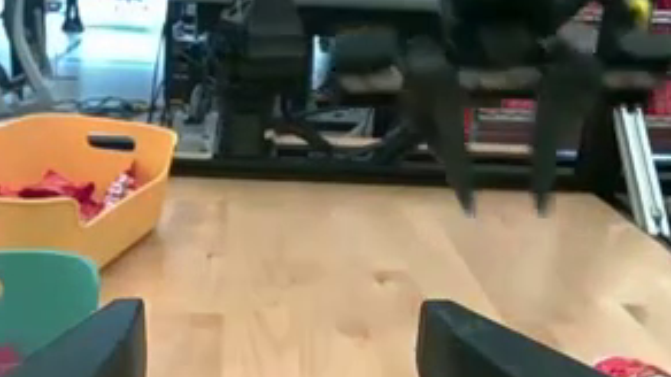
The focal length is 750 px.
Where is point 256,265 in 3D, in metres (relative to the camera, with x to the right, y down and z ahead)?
(-0.062, 0.059, 0.565)

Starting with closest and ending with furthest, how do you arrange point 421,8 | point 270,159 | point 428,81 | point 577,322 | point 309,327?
point 428,81 < point 309,327 < point 577,322 < point 270,159 < point 421,8

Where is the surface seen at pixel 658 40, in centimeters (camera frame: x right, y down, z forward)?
(16.7, -7.8, 41.8)

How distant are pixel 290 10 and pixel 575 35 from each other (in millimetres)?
344

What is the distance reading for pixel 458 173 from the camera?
416 mm

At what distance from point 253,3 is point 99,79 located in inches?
110.51

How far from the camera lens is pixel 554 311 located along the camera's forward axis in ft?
1.788

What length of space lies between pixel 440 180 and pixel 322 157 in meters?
0.125

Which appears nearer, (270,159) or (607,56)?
(607,56)

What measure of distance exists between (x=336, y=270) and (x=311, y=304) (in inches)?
2.50

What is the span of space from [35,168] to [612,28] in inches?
17.89

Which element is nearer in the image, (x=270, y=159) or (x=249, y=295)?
(x=249, y=295)

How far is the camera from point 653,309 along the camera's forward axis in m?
0.565

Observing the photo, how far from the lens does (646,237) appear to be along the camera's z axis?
70.0 centimetres

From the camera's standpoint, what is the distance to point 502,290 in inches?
22.43

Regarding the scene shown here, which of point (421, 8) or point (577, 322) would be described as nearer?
point (577, 322)

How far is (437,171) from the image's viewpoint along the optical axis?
0.798 metres

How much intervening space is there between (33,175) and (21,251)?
0.888 feet

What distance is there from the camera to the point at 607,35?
1.373 ft

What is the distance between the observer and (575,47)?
421 millimetres

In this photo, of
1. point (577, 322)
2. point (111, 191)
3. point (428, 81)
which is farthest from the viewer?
point (111, 191)

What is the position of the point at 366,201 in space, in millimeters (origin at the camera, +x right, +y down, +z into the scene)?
(27, 12, 728)

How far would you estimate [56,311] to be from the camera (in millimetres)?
369
